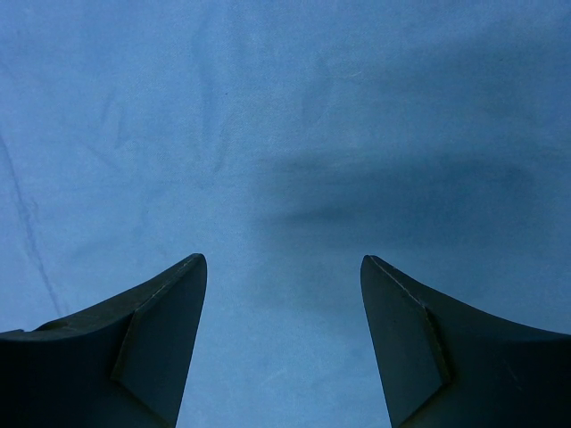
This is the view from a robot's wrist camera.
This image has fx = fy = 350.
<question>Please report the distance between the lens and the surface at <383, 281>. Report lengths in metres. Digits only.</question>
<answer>0.114</answer>
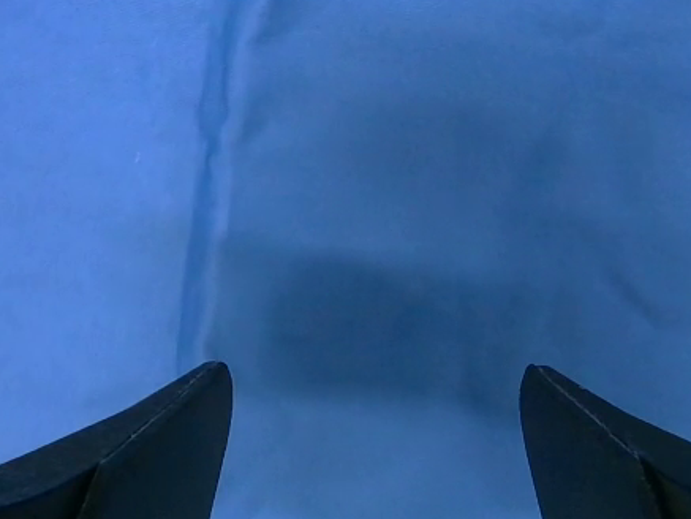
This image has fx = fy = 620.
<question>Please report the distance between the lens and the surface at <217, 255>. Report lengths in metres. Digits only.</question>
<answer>0.167</answer>
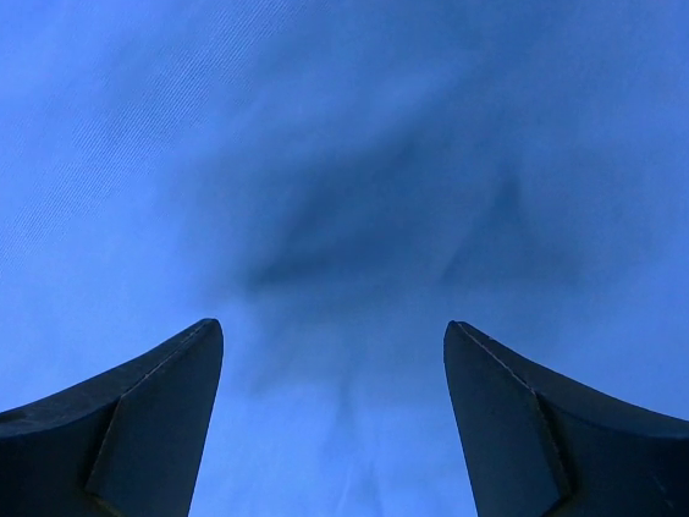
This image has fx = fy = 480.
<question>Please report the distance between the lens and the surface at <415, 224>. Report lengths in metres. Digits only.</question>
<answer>0.160</answer>
